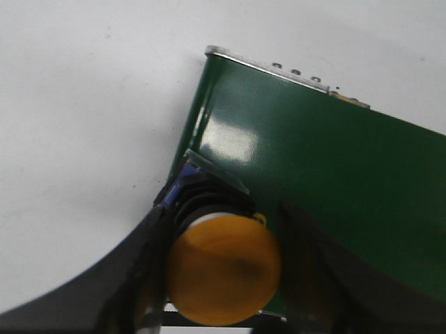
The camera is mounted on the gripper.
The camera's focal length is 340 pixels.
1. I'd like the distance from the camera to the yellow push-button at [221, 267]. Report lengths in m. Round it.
0.10m
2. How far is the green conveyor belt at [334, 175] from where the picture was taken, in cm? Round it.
23cm
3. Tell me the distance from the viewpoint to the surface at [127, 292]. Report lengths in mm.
70mm
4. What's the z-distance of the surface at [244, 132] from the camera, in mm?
215mm
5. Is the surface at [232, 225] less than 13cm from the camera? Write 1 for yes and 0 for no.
1
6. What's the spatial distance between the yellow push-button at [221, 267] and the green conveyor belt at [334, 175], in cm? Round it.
15cm
